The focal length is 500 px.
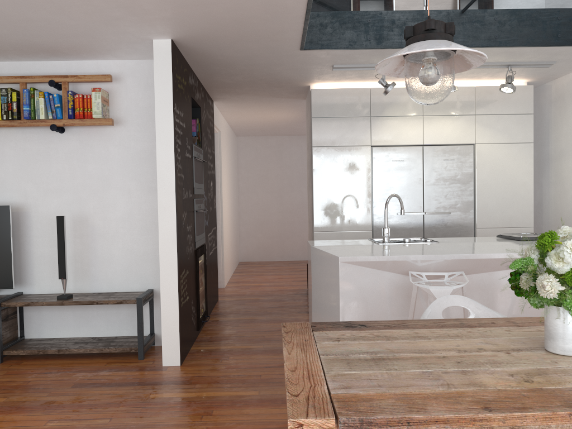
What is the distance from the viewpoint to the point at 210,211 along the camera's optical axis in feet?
18.7

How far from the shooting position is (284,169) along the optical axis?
32.5 ft

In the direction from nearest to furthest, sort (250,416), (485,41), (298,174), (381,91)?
(250,416), (485,41), (381,91), (298,174)

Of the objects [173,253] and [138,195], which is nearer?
[173,253]

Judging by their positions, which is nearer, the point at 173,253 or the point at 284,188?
the point at 173,253

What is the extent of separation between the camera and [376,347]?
6.00 ft

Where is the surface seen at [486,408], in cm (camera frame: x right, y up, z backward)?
(52, -51, -129)

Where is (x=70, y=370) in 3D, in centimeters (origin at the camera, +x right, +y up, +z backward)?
(-165, -119, -379)

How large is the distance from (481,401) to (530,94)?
191 inches

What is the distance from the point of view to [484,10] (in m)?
4.08

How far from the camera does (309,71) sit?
480cm

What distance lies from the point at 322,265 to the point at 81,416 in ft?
6.13

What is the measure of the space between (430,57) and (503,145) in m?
4.17

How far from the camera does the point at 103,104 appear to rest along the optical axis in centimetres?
416

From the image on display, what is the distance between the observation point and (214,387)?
11.1 feet

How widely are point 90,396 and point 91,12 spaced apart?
2.51 metres

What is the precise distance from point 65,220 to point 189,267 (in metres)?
1.09

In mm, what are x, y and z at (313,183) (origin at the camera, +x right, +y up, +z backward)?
(291, 334, -5330)

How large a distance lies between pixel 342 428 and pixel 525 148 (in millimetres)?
4934

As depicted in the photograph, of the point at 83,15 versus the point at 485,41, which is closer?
the point at 83,15

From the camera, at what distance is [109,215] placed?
434cm

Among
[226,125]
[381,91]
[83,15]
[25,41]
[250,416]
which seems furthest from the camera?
[226,125]

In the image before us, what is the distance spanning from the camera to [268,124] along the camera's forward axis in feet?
27.1
